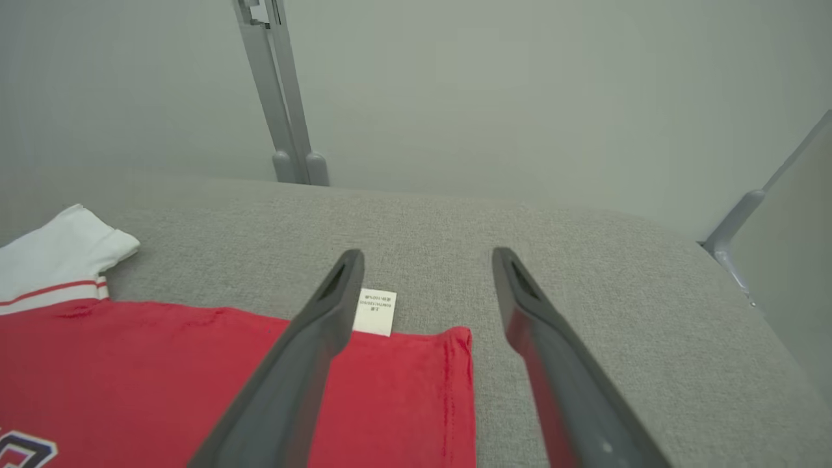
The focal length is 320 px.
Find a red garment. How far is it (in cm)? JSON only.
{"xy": [125, 372], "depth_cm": 18.6}
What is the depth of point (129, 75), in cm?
57.1
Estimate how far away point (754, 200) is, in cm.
64.6
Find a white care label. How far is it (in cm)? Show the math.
Location: (377, 301)
Endpoints: (371, 333), (378, 290)
Apparent size = sqrt((378 - 371)^2 + (333 - 290)^2) = 44 px
Real size: about 3.0 cm
Depth = focal length * real size / apparent size = 320 * 3.0 / 44 = 21.8 cm
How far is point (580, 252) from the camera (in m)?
0.303
